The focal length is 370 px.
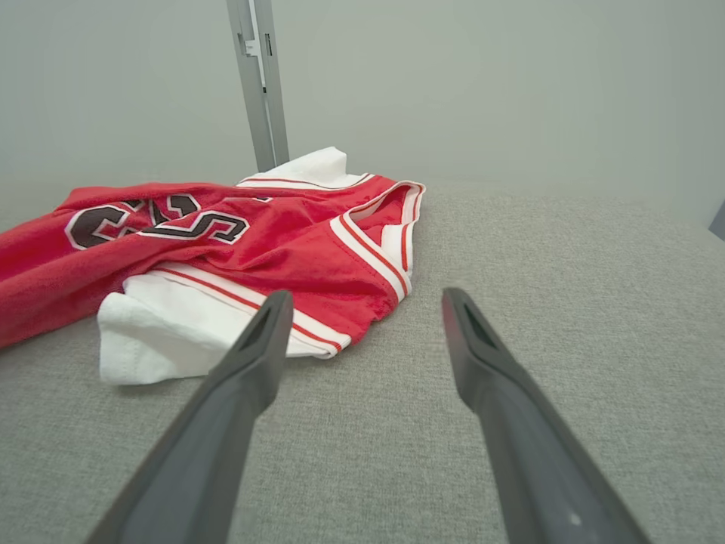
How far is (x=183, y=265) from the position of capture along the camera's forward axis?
0.246 meters

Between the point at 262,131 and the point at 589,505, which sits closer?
the point at 589,505

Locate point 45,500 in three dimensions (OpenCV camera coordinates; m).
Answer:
(-0.150, 0.108, 0.165)

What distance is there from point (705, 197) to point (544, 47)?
1.607 feet

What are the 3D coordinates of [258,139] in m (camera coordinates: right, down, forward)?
(-0.221, -0.282, 0.784)

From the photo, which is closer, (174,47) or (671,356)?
(671,356)

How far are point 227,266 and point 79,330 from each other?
107mm

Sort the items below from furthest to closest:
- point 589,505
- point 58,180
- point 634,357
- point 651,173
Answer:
point 651,173 → point 58,180 → point 634,357 → point 589,505

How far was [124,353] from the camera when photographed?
20.0 cm

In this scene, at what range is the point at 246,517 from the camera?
0.530 ft

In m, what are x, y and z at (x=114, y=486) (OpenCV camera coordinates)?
(-0.118, 0.102, 0.170)

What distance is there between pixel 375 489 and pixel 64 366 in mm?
198

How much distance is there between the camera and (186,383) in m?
0.209

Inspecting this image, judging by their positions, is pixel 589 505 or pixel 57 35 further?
pixel 57 35

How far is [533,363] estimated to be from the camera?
0.730 feet

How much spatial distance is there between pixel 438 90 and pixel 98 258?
2.156 feet

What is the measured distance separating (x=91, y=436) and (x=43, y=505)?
0.034 metres

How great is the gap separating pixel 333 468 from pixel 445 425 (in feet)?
0.199

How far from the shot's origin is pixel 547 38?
643 mm

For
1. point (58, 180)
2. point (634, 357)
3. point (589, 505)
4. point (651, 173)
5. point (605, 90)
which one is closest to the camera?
point (589, 505)

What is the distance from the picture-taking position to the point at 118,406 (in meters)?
0.198

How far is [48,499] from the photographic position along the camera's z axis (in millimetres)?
166

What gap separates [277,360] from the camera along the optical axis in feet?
0.289
